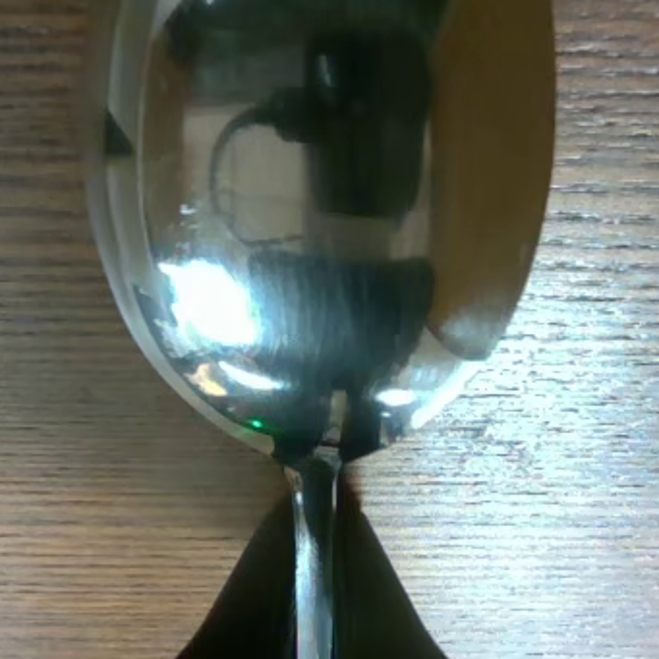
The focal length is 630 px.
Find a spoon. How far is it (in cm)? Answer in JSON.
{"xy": [321, 114], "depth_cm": 6.0}
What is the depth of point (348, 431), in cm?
7.6
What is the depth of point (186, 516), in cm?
9.4
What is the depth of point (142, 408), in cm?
8.3
